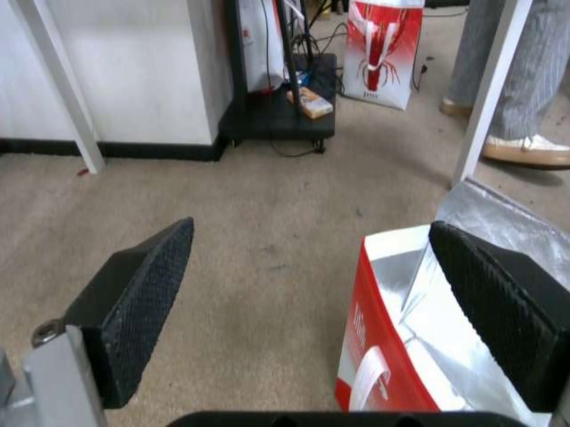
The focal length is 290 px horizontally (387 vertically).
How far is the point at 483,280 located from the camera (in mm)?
90

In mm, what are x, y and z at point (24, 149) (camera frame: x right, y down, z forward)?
(-1005, -190, 1097)

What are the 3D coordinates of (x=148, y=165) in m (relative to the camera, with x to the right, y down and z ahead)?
(-0.480, -0.129, 1.007)

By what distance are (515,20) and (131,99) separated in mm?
1046

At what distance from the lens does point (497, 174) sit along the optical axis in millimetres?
884

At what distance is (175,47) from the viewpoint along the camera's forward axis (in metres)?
0.836

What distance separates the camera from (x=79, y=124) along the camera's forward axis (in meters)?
0.922

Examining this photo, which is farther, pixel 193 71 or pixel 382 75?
pixel 382 75

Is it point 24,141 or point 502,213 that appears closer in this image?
point 502,213

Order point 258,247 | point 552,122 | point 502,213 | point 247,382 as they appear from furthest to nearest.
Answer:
point 552,122 > point 258,247 > point 247,382 > point 502,213

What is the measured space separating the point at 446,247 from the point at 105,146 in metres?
1.178

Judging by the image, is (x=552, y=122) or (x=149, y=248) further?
(x=552, y=122)

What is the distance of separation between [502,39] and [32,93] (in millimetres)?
1390

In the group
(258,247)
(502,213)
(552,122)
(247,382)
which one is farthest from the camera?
(552,122)

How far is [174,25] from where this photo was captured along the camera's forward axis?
0.805m

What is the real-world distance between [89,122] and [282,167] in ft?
2.229

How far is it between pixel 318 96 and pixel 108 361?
107.7 centimetres

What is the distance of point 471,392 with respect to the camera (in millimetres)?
453

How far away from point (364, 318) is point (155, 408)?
39.0 centimetres

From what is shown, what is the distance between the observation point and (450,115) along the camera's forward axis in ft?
3.797

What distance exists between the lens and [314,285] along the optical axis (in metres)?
0.654

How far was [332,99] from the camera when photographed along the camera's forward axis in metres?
1.096

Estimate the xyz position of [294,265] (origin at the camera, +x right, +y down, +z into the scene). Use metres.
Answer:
(0.020, 0.093, 0.693)
